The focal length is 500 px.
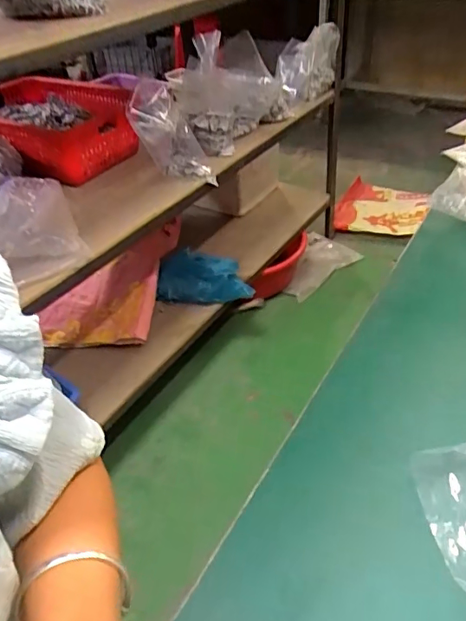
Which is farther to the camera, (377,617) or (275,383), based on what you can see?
(275,383)

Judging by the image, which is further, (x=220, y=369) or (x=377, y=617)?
(x=220, y=369)

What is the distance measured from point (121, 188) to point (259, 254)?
2.100 ft

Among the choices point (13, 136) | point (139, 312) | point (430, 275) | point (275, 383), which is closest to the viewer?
point (430, 275)

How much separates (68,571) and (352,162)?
7.557ft

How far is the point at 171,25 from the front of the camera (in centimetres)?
246.8

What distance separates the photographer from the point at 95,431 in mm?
367

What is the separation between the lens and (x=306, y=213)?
68.33 inches

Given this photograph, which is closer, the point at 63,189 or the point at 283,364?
the point at 63,189

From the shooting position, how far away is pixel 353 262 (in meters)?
1.78

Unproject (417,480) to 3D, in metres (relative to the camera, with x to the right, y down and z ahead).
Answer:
(0.154, 0.142, 0.418)

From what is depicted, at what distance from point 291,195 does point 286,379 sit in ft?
2.25

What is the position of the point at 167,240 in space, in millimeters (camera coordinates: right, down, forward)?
(-219, -236, 1672)

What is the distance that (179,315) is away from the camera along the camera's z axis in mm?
1392

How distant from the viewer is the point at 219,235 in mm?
1767

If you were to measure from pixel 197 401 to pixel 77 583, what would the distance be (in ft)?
3.74

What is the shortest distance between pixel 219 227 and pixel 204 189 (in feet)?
2.17

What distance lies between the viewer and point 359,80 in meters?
2.60

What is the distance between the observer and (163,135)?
1.07 m

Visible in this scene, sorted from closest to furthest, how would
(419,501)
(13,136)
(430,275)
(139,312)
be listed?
(419,501)
(430,275)
(13,136)
(139,312)

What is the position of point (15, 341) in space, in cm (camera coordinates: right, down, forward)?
(-11.1, 1.6, 25.3)

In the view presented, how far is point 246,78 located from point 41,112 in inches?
20.84

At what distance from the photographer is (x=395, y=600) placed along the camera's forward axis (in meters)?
0.36
